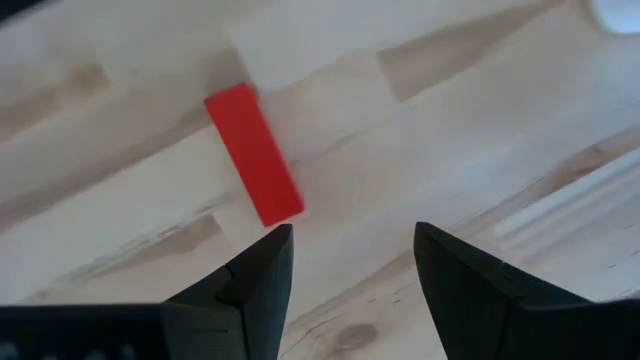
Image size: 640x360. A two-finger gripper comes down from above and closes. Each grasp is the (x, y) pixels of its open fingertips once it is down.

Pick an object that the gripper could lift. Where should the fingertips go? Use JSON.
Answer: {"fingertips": [[219, 173], [296, 137]]}

